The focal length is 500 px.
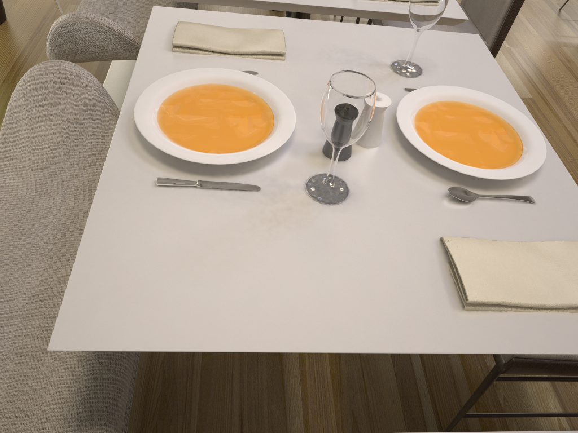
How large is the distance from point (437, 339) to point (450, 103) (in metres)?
0.62

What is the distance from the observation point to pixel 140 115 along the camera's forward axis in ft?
3.17

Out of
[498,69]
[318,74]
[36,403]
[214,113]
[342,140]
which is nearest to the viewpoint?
[342,140]

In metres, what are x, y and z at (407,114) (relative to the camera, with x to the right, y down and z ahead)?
(0.26, -0.17, 1.08)

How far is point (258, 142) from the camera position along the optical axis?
3.19 feet

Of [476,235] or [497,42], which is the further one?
[497,42]

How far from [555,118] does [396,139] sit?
197 centimetres

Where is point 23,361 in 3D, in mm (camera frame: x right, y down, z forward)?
(-485, 304, 916)

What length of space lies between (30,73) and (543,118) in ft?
7.86

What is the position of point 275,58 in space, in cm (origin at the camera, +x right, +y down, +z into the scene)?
(-3, -34, 123)

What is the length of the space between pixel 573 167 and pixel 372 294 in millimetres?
1985

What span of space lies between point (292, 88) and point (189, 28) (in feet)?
1.06

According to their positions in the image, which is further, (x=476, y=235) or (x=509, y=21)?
(x=509, y=21)

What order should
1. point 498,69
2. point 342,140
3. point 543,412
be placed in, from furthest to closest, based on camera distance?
point 543,412 > point 498,69 > point 342,140

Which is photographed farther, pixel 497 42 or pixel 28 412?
pixel 497 42

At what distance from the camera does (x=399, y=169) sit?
1.00 metres

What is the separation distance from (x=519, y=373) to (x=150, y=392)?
0.94m

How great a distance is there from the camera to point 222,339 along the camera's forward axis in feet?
2.28

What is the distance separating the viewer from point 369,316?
747mm

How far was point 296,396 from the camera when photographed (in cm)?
142

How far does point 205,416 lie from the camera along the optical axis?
1.35 metres

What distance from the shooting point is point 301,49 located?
129 cm

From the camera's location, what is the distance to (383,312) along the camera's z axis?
76cm
